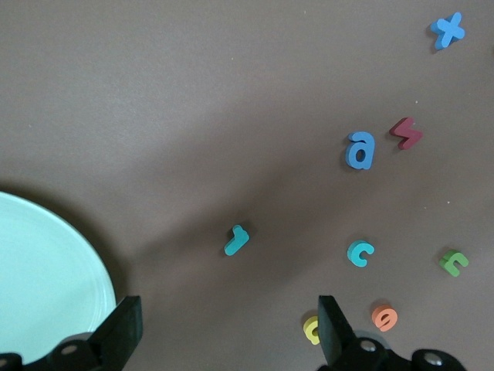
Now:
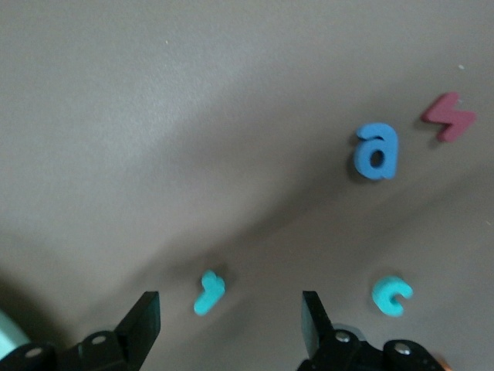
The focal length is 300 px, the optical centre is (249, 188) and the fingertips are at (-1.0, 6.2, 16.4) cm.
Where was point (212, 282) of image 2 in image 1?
[239, 232]
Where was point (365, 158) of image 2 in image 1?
[353, 154]
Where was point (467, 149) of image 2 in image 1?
[416, 156]
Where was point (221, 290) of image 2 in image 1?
[246, 238]
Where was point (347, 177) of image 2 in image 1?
[340, 165]
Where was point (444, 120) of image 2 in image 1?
[404, 135]
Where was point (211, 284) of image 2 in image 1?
[238, 234]
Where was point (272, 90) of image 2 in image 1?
[290, 101]
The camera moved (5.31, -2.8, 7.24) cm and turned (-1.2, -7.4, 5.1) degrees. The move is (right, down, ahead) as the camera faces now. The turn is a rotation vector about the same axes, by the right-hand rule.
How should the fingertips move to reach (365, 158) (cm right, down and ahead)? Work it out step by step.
Match in image 1: (353, 154)
Lens distortion: small
Without the rotation = (353, 154) rotated by (1.2, 7.4, -5.1) degrees = (395, 134)
Shift in x = 395 - 365 = 30 px
Pixels from centre = 395 - 249 = 146 px
Depth = (focal length * move right - pixels from centre * move ahead) / shift = (300 * 5.31 - 146 * 7.24) / 30 = (1593 - 1057.04) / 30 = 535.96 / 30 = 17.9 cm
Right of the camera = (x - centre x) * depth / focal length = (365 - 249) * 17.9 / 300 = 6.9 cm
Down from the camera = (y - centre y) * depth / focal length = (158 - 188) * 17.9 / 300 = -1.8 cm
Offset = (right, down, depth) - fingertips = (6.9, -1.8, 17.9) - (-1.0, 6.2, 16.4) = (7.9, -8.0, 1.5) cm
Between the fingers? no
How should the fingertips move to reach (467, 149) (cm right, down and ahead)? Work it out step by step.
Match in image 1: (416, 156)
Lens distortion: small, but the shift is too small to rely on once the turn is undone
Estimated depth: about 18.8 cm
Right of the camera = (x - centre x) * depth / focal length = (467 - 249) * 18.8 / 300 = 13.7 cm
Down from the camera = (y - centre y) * depth / focal length = (149 - 188) * 18.8 / 300 = -2.4 cm
Offset = (right, down, depth) - fingertips = (13.7, -2.4, 18.8) - (-1.0, 6.2, 16.4) = (14.7, -8.6, 2.4) cm
Between the fingers? no
